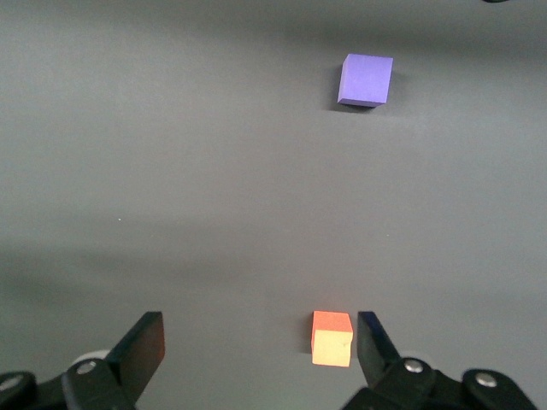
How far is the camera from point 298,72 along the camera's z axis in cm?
51.8

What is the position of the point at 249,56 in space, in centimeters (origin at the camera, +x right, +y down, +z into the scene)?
(-4.1, -23.6, 51.9)

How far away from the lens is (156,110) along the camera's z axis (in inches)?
21.42

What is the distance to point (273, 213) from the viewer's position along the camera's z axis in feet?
1.85

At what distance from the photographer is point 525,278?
554 mm

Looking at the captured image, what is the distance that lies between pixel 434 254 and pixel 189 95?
48.6cm

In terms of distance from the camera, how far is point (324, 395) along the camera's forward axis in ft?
2.04

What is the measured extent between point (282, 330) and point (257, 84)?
430 mm

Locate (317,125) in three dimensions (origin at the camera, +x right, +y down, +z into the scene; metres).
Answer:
(0.067, -0.129, 0.531)

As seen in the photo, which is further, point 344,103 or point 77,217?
point 77,217

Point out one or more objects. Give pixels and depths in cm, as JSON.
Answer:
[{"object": "purple block", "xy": [366, 79], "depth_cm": 45.9}, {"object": "orange block", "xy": [331, 338], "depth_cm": 53.5}]

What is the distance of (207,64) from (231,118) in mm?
92

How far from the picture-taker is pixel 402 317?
22.91 inches

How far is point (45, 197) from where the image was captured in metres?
0.58

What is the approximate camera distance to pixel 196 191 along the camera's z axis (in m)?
0.56

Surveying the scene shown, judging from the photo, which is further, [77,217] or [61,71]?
[77,217]

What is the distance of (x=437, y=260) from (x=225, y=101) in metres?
0.44

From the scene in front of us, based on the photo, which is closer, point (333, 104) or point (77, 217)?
point (333, 104)
